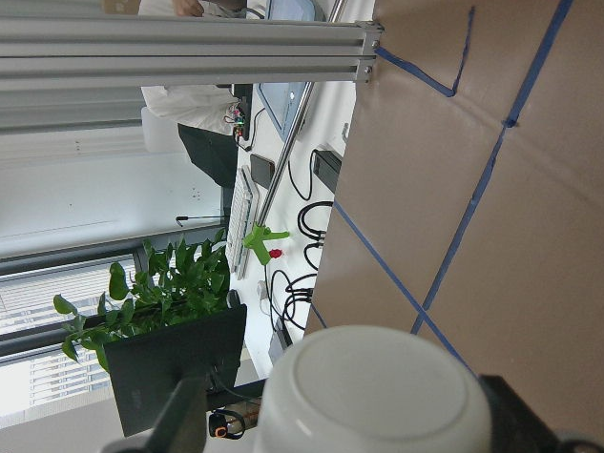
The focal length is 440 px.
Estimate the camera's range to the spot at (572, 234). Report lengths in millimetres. Its depth is about 352 millimetres.
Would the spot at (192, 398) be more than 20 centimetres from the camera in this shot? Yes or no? No.
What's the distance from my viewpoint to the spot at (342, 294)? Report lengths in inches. 28.6 inches from the camera.
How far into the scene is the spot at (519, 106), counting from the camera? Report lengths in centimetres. 37.7 centimetres or so.
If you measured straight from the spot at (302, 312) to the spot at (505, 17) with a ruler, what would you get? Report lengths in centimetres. Straight line: 75.7 centimetres.
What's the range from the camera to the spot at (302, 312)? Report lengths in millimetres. Approximately 1010 millimetres.
